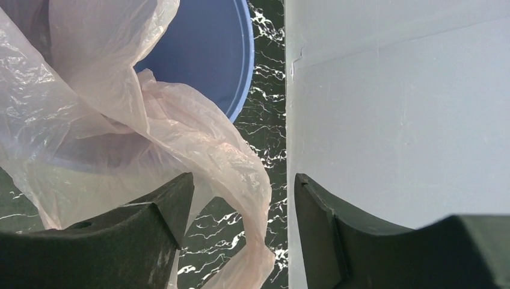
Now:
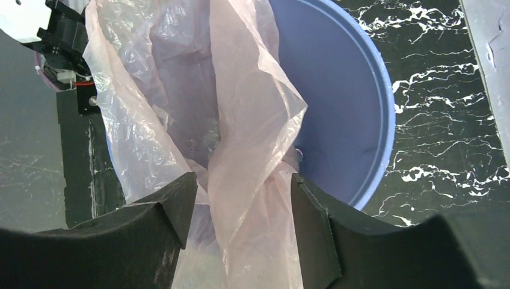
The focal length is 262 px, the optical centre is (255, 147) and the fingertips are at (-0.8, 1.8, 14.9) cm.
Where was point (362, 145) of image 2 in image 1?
[220, 93]
